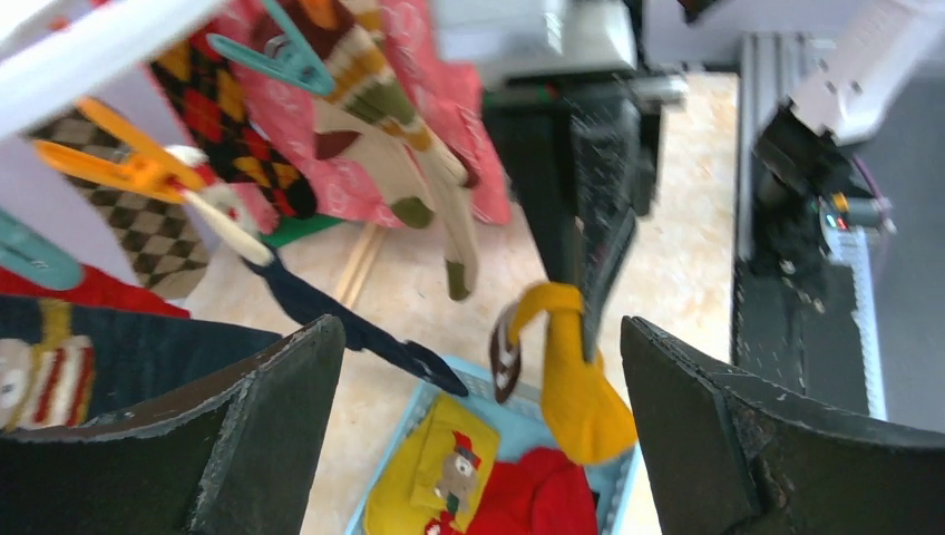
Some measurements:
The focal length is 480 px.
1. When the gripper slides sideways to push the orange clip @ (146, 175), which side of the gripper trails, right or left, from the camera's view?
1: right
2: left
1
2. If a hook dragged the teal clip @ (33, 259) horizontally until it reached the nearer side edge of the picture, would it move right or left?
1: left
2: right
1
